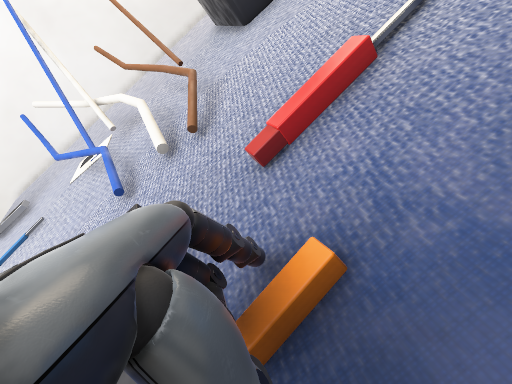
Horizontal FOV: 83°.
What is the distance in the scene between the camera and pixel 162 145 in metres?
0.471

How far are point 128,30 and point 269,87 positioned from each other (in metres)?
1.195

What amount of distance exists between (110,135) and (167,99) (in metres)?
0.285

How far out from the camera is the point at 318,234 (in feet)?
0.688

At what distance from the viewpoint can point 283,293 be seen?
0.171 m

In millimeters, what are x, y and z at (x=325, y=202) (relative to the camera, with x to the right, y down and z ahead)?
(53, 8, 224)

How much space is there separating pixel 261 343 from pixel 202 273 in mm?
53

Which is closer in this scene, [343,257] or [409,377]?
[409,377]

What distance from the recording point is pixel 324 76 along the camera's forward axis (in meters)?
0.288

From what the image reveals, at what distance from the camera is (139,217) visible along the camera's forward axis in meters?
0.103

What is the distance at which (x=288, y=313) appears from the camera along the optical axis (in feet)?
0.549

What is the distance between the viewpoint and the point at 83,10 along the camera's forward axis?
47.58 inches

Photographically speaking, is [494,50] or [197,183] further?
[197,183]

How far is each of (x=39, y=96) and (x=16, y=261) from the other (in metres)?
0.936

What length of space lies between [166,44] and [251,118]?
3.982 ft

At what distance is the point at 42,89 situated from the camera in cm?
128.8

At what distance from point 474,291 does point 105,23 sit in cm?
155.1

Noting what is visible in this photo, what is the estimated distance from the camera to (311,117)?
0.295m

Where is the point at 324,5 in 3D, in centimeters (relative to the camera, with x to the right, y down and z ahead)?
(11.4, -31.1, 48.5)

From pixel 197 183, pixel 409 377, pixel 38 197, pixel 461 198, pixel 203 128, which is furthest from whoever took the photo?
pixel 38 197

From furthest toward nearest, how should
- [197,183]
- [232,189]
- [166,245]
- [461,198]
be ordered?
1. [197,183]
2. [232,189]
3. [461,198]
4. [166,245]

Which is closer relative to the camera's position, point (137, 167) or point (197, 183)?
point (197, 183)

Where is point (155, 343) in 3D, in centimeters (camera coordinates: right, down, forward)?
(-2.6, 3.9, 7.5)
